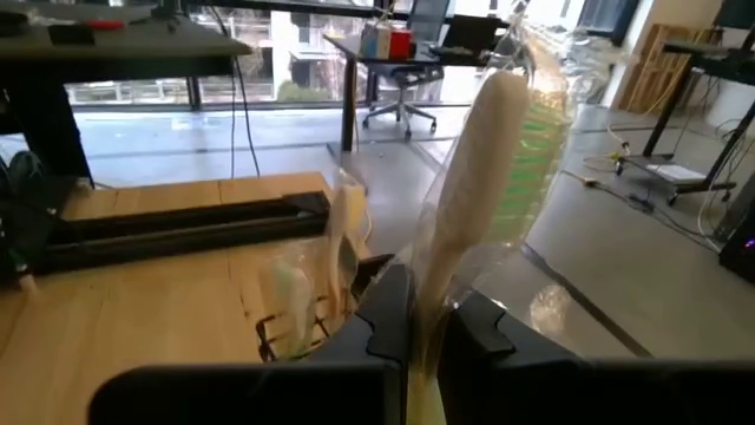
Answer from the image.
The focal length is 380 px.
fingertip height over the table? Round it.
23 centimeters.
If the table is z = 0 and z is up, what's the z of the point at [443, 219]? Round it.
27 centimeters.
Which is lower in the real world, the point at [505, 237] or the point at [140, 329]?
The point at [140, 329].
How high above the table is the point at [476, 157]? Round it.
28 centimeters.
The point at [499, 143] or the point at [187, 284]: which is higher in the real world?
The point at [499, 143].
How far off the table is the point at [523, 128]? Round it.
29 centimeters.
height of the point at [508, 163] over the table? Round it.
28 centimeters.
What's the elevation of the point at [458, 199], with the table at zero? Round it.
27 centimeters.
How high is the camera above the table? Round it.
31 centimeters.
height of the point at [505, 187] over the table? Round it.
28 centimeters.
